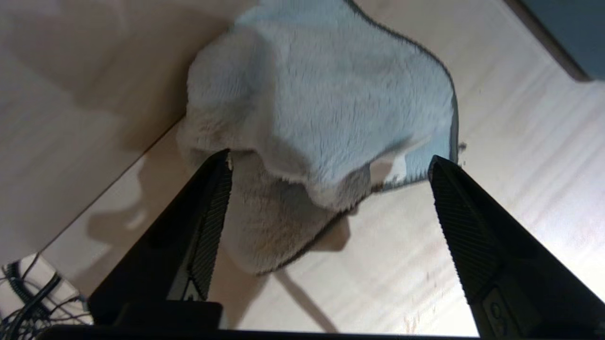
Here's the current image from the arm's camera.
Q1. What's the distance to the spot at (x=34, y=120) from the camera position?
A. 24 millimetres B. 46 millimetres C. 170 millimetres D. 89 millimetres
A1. D

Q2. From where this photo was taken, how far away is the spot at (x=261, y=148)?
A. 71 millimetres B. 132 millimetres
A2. B

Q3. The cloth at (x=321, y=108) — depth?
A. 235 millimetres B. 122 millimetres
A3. B

